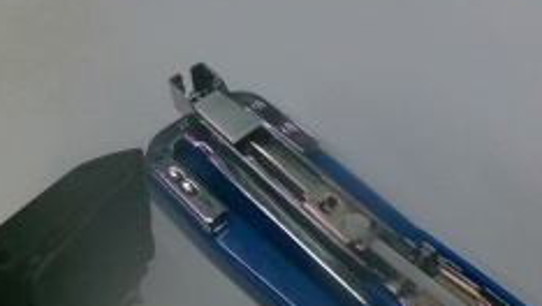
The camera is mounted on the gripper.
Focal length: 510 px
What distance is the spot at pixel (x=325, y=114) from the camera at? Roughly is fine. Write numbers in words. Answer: twenty-two centimetres
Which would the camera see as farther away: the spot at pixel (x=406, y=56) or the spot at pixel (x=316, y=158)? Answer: the spot at pixel (x=406, y=56)
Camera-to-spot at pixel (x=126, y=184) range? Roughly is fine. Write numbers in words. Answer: eight centimetres
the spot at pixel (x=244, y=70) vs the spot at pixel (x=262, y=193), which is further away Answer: the spot at pixel (x=244, y=70)
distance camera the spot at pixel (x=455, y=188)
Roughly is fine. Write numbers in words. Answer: nineteen centimetres
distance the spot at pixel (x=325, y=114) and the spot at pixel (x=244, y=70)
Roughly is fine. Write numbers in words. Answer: five centimetres
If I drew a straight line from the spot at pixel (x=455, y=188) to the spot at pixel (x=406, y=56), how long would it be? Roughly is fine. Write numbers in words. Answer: eight centimetres
